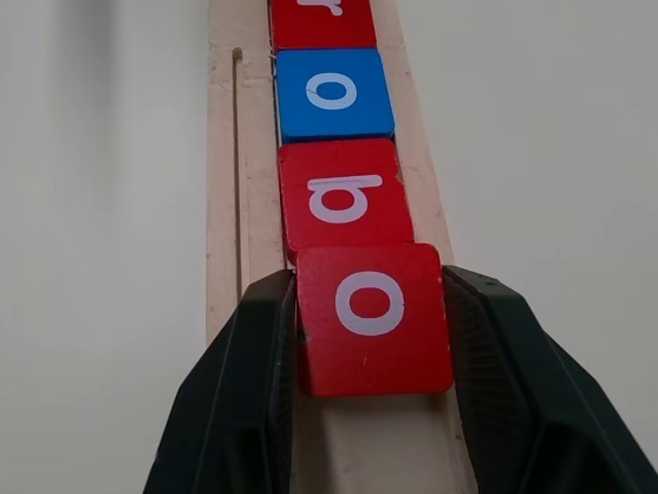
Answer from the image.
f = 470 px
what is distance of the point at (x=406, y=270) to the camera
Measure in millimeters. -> 92mm
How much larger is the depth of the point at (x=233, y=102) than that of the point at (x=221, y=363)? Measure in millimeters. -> 57mm
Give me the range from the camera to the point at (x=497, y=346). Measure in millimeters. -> 71mm
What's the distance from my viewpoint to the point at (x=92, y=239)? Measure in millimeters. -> 119mm
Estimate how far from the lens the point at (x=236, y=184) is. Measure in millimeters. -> 115mm
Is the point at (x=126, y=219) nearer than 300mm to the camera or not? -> yep
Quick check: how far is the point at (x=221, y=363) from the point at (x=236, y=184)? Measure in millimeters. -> 57mm
